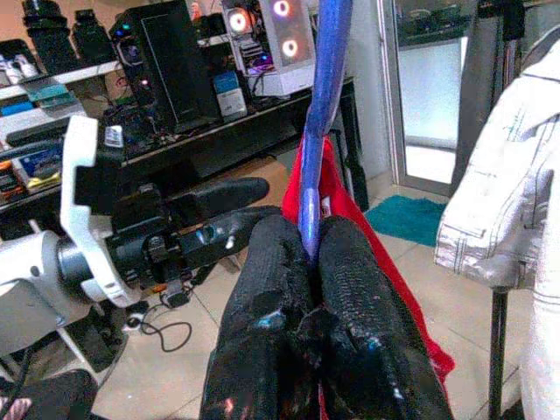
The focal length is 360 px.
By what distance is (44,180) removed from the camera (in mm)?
1056

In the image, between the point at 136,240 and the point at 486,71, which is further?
the point at 486,71

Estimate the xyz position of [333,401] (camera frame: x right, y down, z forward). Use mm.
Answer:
(9, 34, 61)

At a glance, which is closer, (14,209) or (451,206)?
(451,206)

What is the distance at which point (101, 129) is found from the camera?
19.1 cm

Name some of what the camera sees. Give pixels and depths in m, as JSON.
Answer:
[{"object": "purple stem", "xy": [325, 87], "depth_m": 0.077}]

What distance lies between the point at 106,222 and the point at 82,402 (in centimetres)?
79.9

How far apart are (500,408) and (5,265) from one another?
3.132 ft

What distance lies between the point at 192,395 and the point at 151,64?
3.210 ft

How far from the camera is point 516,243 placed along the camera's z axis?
0.453 metres

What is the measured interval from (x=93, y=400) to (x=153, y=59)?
917 millimetres

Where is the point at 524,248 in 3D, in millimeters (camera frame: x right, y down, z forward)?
(317, 54, 454)

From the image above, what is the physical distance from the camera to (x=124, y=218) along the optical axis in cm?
22.7

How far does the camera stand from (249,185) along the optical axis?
261 mm

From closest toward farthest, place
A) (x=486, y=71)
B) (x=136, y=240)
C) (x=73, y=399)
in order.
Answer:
(x=136, y=240) → (x=73, y=399) → (x=486, y=71)

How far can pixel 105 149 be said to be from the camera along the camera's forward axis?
0.603 ft

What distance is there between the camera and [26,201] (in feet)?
3.237

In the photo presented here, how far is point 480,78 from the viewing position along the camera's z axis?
109.3cm
